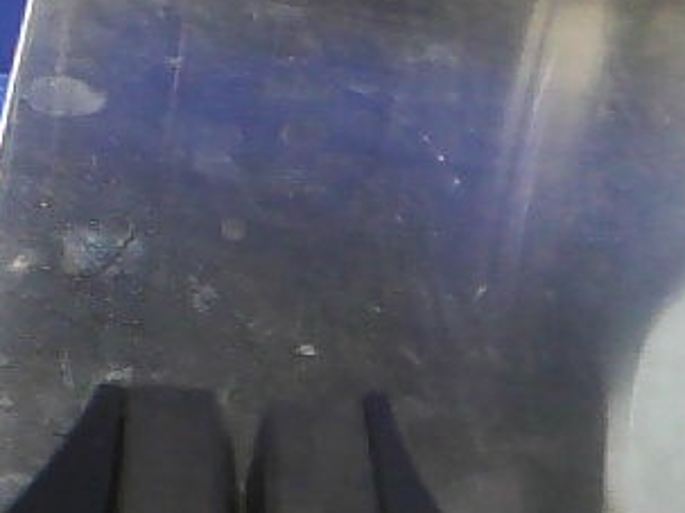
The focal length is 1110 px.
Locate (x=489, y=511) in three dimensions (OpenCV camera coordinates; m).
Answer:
(0.036, 0.064, 0.289)

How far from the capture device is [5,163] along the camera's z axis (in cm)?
32.0

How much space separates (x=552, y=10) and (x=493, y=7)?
0.023 meters

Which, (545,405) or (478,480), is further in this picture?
(545,405)

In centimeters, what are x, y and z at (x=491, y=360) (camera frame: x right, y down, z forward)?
(4.1, 2.9, 31.9)

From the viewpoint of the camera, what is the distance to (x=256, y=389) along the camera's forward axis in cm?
29.4

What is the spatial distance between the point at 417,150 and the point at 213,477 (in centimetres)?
27.3

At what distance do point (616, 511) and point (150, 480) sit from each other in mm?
222

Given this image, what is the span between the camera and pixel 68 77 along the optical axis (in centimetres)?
34.7

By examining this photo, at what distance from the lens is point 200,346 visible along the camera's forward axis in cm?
29.8

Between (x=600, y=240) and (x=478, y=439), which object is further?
(x=600, y=240)

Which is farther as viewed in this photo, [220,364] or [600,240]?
[600,240]

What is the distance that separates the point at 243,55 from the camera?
0.374 metres

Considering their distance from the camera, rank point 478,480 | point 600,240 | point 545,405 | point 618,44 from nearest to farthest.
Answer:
point 478,480
point 545,405
point 600,240
point 618,44

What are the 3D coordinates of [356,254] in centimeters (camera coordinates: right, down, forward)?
(0.4, -0.1, 33.1)

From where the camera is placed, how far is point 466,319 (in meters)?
0.326

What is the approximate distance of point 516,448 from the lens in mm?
303

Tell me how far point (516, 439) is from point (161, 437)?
212 mm

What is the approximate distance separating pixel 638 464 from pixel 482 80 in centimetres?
14.8

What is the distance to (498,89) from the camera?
394 mm

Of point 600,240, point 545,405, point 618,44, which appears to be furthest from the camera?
point 618,44

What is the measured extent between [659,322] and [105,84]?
0.182 meters

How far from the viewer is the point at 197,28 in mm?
377
